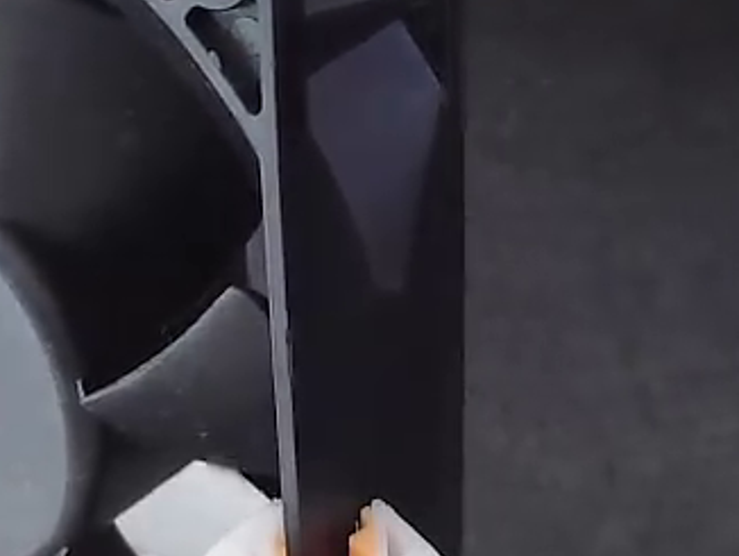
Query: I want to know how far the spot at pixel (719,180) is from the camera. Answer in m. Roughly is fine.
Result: 0.28 m
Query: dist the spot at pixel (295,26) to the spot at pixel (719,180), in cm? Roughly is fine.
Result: 18 cm
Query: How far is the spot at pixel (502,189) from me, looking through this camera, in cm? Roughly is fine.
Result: 31 cm
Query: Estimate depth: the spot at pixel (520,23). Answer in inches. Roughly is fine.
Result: 12 in
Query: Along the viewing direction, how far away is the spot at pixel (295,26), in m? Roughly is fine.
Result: 0.12 m
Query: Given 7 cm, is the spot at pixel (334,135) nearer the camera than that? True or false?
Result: false
